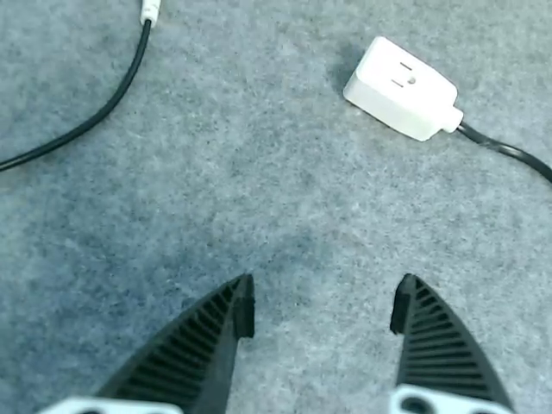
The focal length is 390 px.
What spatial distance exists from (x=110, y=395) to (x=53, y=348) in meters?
0.08

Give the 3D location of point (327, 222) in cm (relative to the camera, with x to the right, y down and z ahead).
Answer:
(1.9, 0.6, 17.2)

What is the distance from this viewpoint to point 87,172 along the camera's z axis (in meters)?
0.16

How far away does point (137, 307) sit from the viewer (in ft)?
0.48

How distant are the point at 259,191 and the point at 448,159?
0.10 meters

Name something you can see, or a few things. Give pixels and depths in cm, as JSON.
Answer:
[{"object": "white socket block", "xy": [401, 85], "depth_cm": 18.3}]

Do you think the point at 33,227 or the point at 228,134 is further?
the point at 228,134

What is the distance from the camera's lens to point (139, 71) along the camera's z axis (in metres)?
0.18

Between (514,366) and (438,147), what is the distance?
10.4cm

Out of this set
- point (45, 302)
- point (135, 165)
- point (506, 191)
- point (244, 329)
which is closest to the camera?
point (244, 329)

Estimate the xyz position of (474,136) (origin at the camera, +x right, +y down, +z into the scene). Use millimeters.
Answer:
(98, -37, 202)

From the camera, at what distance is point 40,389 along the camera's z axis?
0.13m

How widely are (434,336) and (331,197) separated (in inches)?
3.52

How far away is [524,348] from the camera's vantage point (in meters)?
0.17

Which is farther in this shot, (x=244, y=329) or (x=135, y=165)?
(x=135, y=165)

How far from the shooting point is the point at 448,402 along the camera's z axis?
0.07 meters

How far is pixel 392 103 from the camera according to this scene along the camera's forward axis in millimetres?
184

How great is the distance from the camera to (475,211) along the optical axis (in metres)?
0.19
